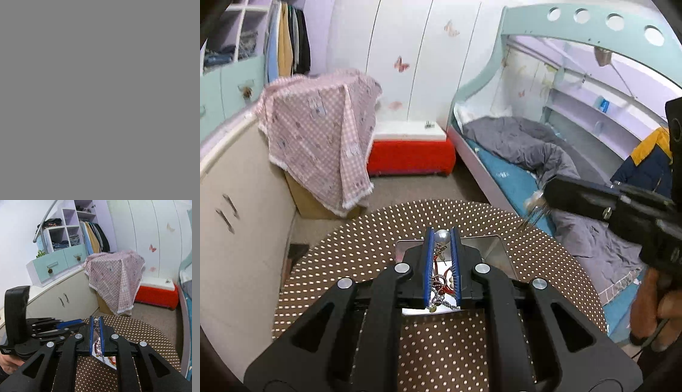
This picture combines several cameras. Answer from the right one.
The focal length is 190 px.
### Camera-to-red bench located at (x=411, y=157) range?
The camera's distance to the red bench located at (x=411, y=157) comes out to 1400 mm.

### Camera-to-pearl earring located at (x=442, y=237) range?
The camera's distance to the pearl earring located at (x=442, y=237) comes out to 122 mm.

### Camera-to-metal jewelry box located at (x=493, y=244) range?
The camera's distance to the metal jewelry box located at (x=493, y=244) comes out to 252 mm.

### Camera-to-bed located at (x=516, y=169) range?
The camera's distance to the bed located at (x=516, y=169) comes out to 1137 mm.

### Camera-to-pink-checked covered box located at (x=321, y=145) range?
The camera's distance to the pink-checked covered box located at (x=321, y=145) comes out to 730 mm.

